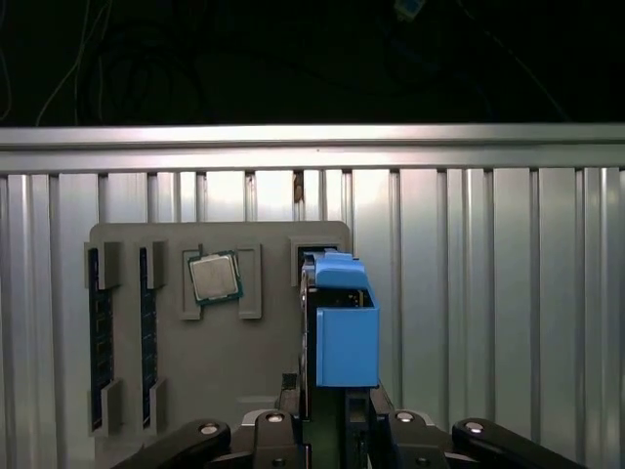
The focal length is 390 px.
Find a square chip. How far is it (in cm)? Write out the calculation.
Pixel: (216, 277)
Edge pixels: (210, 254), (220, 300)
Apparent span = √((220 - 210)² + (300 - 254)²) = 47 px
Physical span ≈ 3.6 cm
Depth = focal length · physical span / apparent span = 390 · 3.6 / 47 = 29.9 cm
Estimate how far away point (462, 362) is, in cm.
32.2
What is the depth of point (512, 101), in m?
1.10
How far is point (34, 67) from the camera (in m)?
1.08
